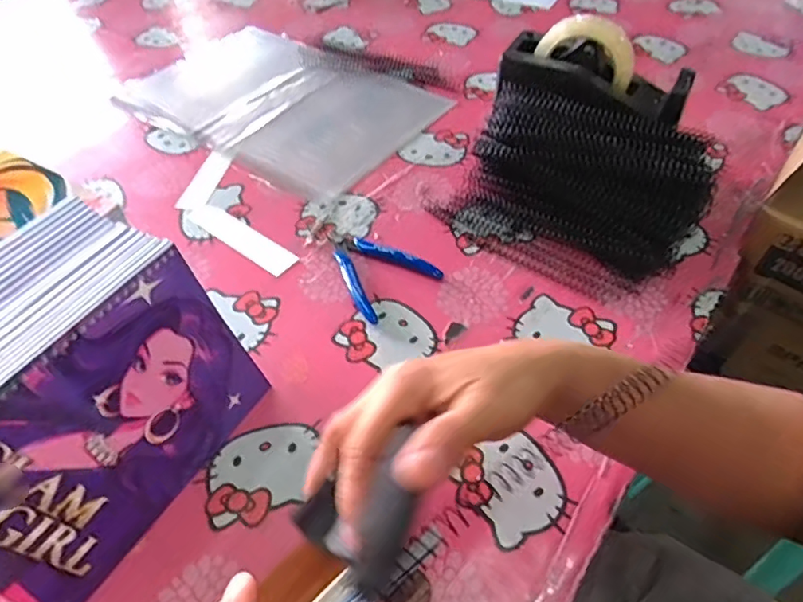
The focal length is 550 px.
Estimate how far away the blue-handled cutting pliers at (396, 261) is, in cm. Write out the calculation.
Edge pixels: (364, 318), (438, 268)
Physical size across the line of sight: about 8.5 cm
Size in the image = sqrt((438 - 364)^2 + (318 - 268)^2) = 89 px
Distance from the camera = focal length * physical size / size in the image = 550 * 8.5 / 89 = 52.5 cm
